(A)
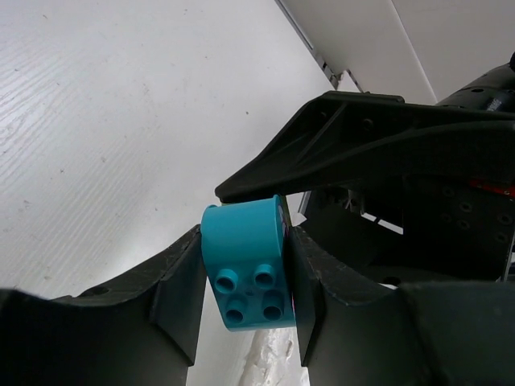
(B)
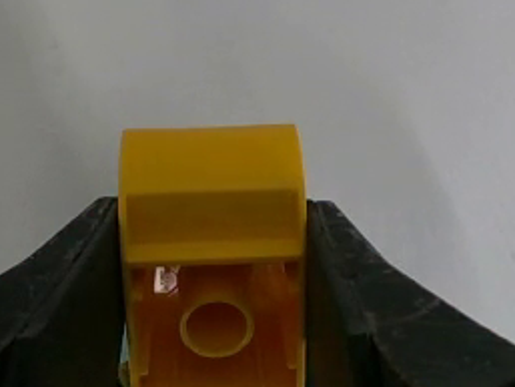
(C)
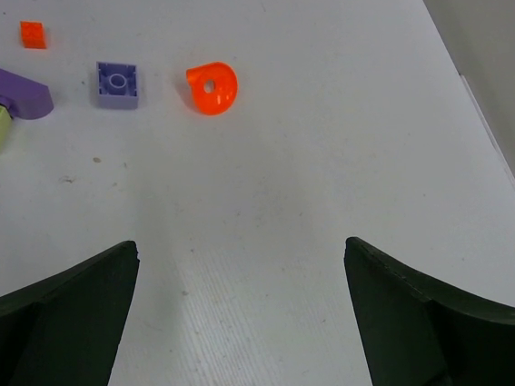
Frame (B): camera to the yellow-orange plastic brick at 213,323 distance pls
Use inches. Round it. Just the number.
6
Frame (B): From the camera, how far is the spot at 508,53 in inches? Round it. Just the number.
12
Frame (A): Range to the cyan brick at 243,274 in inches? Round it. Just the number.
5
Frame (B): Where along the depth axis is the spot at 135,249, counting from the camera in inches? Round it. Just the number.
5
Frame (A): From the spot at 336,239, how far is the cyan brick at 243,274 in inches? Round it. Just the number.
3
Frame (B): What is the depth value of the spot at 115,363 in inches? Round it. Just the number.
5
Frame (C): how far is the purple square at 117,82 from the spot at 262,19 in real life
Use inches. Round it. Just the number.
7
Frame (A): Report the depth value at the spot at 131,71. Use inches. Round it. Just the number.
12
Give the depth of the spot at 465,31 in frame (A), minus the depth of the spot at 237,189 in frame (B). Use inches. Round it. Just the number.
17
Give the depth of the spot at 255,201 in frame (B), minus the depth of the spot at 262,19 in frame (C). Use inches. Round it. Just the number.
-10
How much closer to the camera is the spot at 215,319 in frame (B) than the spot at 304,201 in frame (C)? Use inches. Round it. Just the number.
8
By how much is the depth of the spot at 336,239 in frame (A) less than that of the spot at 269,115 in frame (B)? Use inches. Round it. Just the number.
4
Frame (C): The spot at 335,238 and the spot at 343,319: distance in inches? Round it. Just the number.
3
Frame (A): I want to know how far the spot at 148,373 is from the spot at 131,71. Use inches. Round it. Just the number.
12
